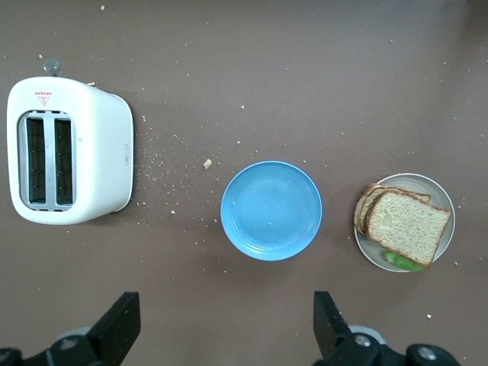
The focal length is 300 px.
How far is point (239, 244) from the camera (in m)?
0.590
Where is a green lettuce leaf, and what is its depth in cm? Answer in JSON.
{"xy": [402, 262], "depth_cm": 55.0}
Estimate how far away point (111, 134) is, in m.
0.488
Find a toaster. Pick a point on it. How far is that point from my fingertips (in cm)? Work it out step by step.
Where the fingertips would meet: at (228, 298), depth ~ 16.4 cm
Toaster: at (70, 129), depth ~ 44.6 cm
Forward = object depth - fingertip depth = 44.6 - 16.4 = 28.2 cm
Right of the fingertips ~ -25.7 cm
Down from the fingertips ~ -14.9 cm
Straight-line distance = sqrt(forward**2 + right**2 + down**2) = sqrt(28.2**2 + (-25.7)**2 + (-14.9)**2) = 41.0 cm
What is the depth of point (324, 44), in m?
0.566
